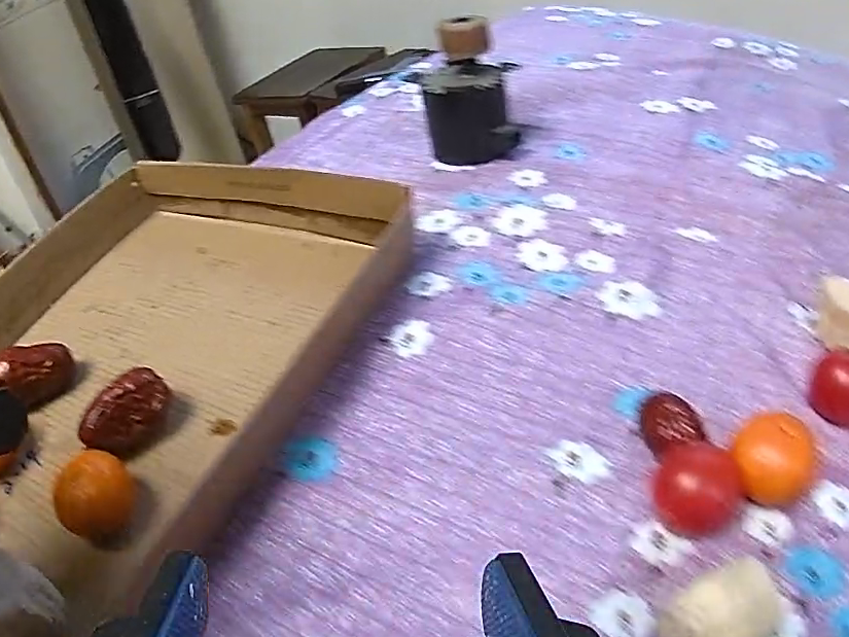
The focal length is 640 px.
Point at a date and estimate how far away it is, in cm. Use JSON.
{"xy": [127, 415], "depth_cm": 25.2}
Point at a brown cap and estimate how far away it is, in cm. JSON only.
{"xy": [464, 39], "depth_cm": 33.7}
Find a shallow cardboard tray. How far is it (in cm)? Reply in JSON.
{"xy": [230, 281], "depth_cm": 33.2}
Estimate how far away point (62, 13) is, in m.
1.664
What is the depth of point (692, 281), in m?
0.261
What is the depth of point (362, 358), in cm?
27.8
